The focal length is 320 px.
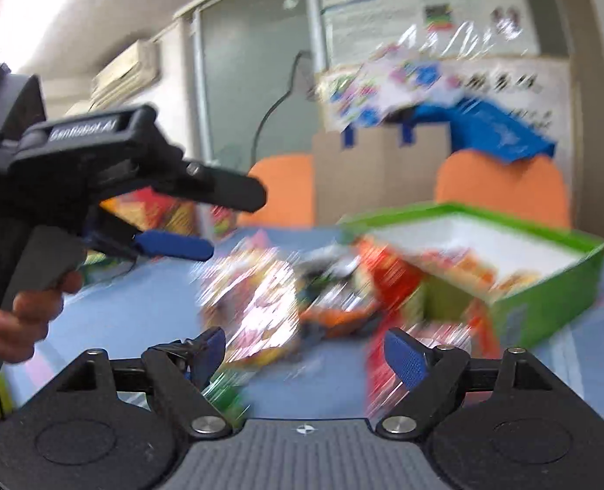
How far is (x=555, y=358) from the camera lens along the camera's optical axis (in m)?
0.191

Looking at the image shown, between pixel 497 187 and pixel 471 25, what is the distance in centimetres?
60.8

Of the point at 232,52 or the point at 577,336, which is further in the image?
the point at 232,52

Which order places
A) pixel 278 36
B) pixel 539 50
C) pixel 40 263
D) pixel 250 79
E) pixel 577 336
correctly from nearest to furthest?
pixel 40 263 → pixel 577 336 → pixel 539 50 → pixel 278 36 → pixel 250 79

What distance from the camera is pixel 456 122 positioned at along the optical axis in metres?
0.718

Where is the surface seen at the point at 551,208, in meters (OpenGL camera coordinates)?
(0.560, 0.086, -0.572)

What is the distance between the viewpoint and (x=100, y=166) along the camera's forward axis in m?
0.091

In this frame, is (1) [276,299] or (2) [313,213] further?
(2) [313,213]

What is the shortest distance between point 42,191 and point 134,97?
7.382 ft

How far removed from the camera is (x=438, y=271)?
0.234 meters

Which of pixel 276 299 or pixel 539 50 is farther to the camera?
pixel 539 50

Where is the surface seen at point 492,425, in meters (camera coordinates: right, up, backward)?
(0.037, -0.035, -0.049)

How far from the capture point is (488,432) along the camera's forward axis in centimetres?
4.7

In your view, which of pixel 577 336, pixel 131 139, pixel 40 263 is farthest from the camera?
pixel 577 336

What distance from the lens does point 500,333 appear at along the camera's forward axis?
0.603ft

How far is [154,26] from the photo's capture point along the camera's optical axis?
4.766 ft

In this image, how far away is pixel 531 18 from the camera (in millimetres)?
643

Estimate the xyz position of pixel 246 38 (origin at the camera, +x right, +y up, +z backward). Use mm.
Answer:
(-259, 951, -1268)

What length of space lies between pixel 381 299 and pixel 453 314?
58mm

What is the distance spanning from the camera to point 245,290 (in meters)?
0.263

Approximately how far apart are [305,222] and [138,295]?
0.681 m

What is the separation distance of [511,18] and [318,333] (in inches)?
43.76

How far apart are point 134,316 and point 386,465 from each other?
381 mm
